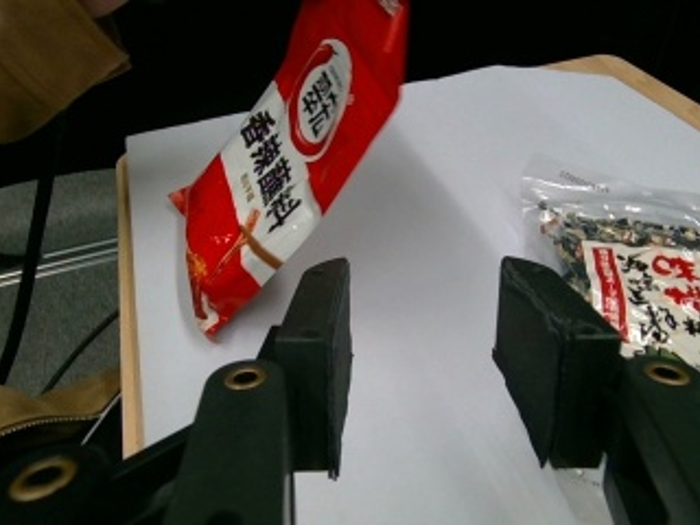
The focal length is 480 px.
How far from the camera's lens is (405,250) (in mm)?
337

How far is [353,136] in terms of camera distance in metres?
0.238

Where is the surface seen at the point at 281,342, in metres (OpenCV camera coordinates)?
(-0.010, 0.012, 0.072)

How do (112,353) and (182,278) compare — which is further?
(112,353)

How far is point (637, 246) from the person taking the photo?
30.7 centimetres

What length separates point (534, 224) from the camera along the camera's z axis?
333 millimetres

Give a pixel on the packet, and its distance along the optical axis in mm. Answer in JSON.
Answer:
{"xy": [294, 165], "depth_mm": 278}

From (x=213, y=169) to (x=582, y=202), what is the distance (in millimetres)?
273

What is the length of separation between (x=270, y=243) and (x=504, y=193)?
20.5 centimetres

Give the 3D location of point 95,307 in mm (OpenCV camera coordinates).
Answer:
(-600, 106, 1166)

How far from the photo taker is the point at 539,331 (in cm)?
7.5

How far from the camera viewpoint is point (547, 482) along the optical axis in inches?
8.85

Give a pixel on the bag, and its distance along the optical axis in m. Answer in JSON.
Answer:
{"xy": [685, 305], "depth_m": 0.270}

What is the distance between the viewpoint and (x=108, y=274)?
1233 mm

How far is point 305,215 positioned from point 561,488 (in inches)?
7.32

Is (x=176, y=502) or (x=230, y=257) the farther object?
(x=230, y=257)

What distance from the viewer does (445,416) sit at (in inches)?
9.90

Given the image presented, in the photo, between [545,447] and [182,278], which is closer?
[545,447]

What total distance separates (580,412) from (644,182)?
37.8 cm
